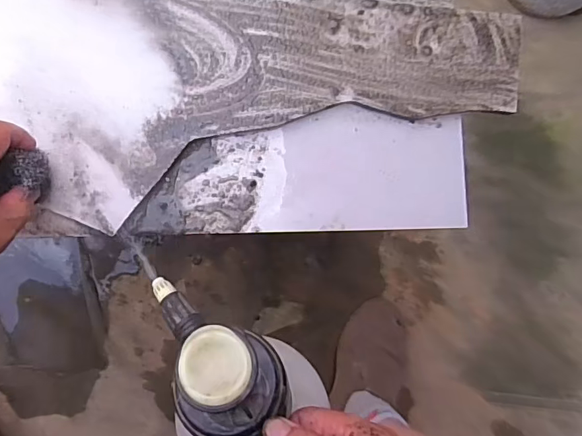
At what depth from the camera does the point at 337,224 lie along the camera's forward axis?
1.391ft

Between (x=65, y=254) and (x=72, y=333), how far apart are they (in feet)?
0.381

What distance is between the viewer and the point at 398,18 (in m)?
0.432

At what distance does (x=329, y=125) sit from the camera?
1.391ft

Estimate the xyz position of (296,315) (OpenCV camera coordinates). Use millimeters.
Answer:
(3, 145, 720)

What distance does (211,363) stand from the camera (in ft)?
0.772

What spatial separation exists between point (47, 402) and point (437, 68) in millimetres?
658

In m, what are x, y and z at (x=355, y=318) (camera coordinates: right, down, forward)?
(0.088, 0.147, 0.725)

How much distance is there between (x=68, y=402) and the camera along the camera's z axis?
64.1 cm

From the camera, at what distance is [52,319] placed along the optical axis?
2.111 ft

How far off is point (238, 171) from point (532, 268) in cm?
54.9

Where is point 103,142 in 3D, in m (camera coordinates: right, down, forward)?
(-0.159, -0.064, 0.376)

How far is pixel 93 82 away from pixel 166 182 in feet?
0.351

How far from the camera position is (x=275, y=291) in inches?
28.29

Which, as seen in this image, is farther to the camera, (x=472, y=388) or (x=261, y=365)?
(x=472, y=388)

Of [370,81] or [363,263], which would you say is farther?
[363,263]

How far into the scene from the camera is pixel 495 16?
0.448 meters

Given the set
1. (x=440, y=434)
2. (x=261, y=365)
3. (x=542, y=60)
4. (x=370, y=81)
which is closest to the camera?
(x=261, y=365)

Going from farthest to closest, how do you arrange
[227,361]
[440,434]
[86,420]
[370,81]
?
[440,434]
[86,420]
[370,81]
[227,361]

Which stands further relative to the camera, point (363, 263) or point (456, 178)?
point (363, 263)

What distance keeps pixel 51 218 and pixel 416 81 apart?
0.337 metres

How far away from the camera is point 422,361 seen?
2.471 ft

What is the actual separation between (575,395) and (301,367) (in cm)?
57.7
